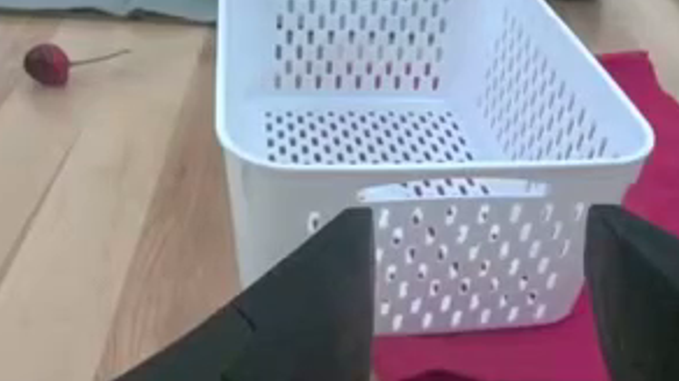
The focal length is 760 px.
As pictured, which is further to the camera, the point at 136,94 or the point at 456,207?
the point at 136,94

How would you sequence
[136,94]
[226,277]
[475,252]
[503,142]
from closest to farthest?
[475,252] → [226,277] → [503,142] → [136,94]

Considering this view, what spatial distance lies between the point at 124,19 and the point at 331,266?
0.436 meters

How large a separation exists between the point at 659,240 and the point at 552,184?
15.3cm

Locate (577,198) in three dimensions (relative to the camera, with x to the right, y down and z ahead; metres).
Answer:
(0.079, 0.003, 0.245)

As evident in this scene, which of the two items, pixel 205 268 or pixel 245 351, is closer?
pixel 245 351

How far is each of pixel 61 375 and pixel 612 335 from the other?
0.725 feet

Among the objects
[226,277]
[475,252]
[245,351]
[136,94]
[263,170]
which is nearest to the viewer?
[245,351]

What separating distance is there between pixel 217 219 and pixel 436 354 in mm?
116

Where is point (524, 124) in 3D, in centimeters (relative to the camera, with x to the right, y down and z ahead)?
(8.9, -3.2, 35.5)

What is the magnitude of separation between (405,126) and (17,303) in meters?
0.201

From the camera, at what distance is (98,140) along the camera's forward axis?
37.7cm

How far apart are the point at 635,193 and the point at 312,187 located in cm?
21.5

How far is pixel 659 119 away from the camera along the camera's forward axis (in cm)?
43.2

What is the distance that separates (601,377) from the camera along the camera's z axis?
0.275 metres

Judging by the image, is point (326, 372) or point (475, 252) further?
point (475, 252)

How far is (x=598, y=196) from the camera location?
24.6cm

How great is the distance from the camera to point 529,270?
0.266 metres

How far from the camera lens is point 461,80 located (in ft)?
1.364

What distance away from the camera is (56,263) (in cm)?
31.0

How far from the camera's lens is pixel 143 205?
34.2 centimetres

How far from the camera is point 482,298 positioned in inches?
10.78

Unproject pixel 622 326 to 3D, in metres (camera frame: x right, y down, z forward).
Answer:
(0.034, 0.016, 0.090)
